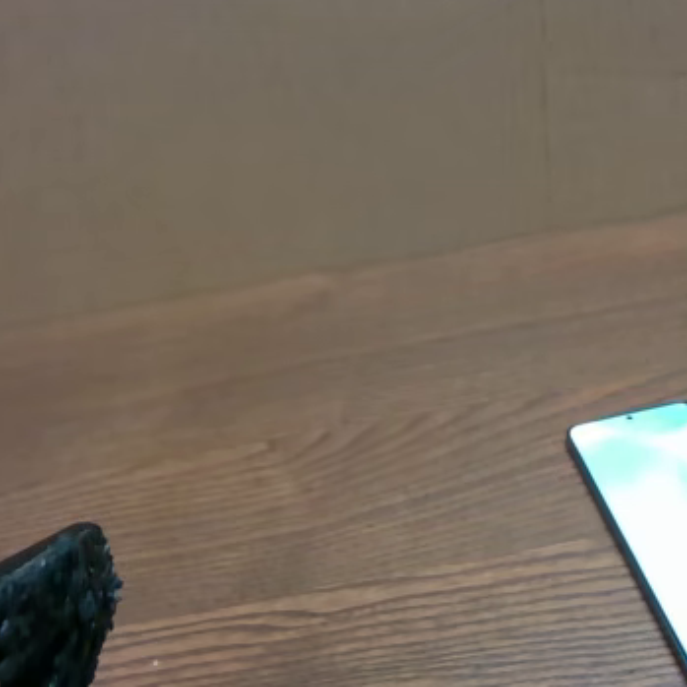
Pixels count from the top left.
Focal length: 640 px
Please find the distance between the phone at (672,481) and the gripper's fingertips. -> 0.256 m.
